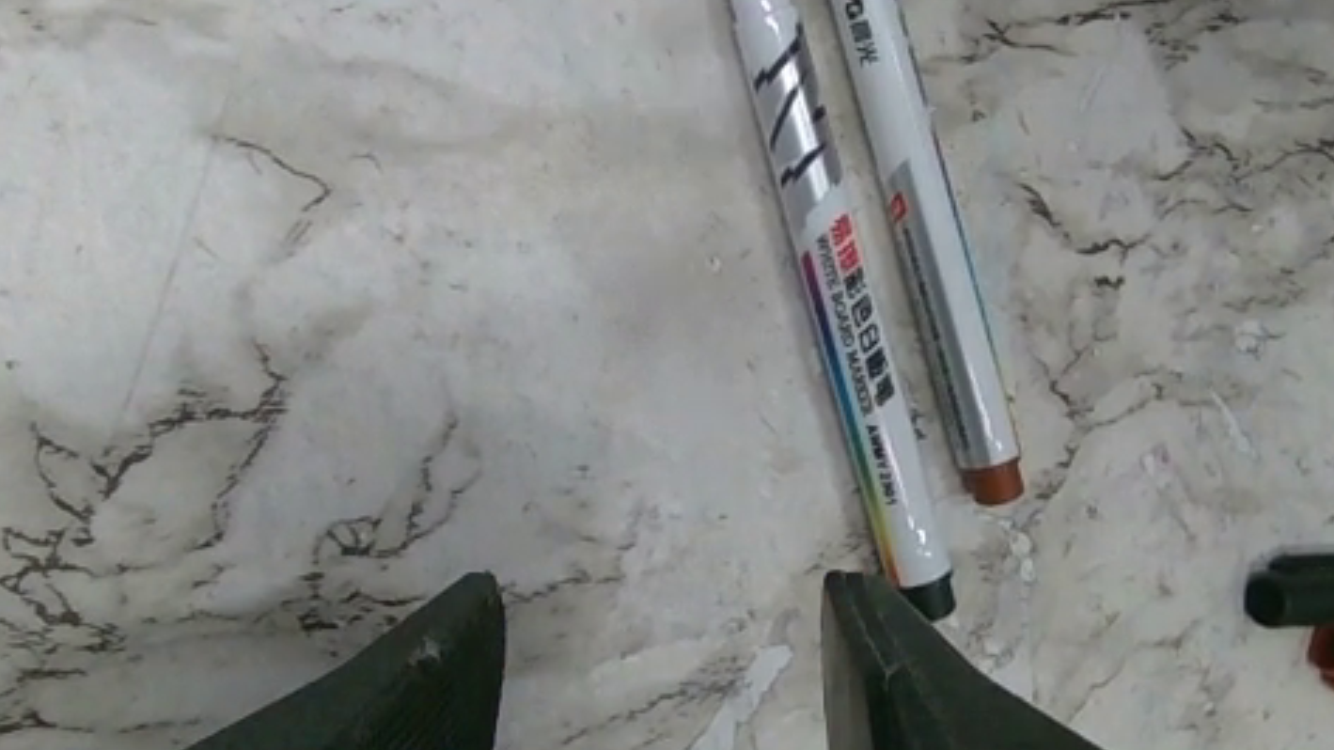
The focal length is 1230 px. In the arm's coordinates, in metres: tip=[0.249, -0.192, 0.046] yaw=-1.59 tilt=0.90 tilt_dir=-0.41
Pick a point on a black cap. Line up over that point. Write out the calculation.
Black cap: at (1312, 587)
Spot straight below the gripper: (564, 556)
Offset right in the image ≈ 0.153 m
Offset up in the image ≈ -0.015 m
Image right, in the arm's axes = (cos(yaw), sin(yaw)) = (cos(-1.59), sin(-1.59)) = (-0.019, -1.000)
Image up, in the arm's axes = (-sin(yaw), cos(yaw)) = (1.000, -0.019)
Move = offset right × image right + offset up × image up = 0.153 × (-0.019, -1.000) + (-0.015) × (1.000, -0.019) = (-0.018, -0.153) m
New position = tip + move = (0.249, -0.192) + (-0.018, -0.153) = (0.231, -0.345) m
Length of the move = √((-0.018)² + (-0.153)²) = 0.154 m
Lined up before moving (within 0.02 m)? 0.154 ≥ 0.02, so no
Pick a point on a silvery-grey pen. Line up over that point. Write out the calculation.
Silvery-grey pen: at (805, 170)
Spot straight below the gripper: (564, 556)
Offset right in the image ≈ 0.035 m
Offset up in the image ≈ 0.058 m
Image right, in the arm's axes = (cos(yaw), sin(yaw)) = (cos(-1.59), sin(-1.59)) = (-0.019, -1.000)
Image up, in the arm's axes = (-sin(yaw), cos(yaw)) = (1.000, -0.019)
Move = offset right × image right + offset up × image up = 0.035 × (-0.019, -1.000) + 0.058 × (1.000, -0.019) = (0.057, -0.036) m
New position = tip + move = (0.249, -0.192) + (0.057, -0.036) = (0.306, -0.228) m
Length of the move = √(0.057² + (-0.036)²) = 0.067 m
Lined up before moving (within 0.02 m)? 0.067 ≥ 0.02, so no
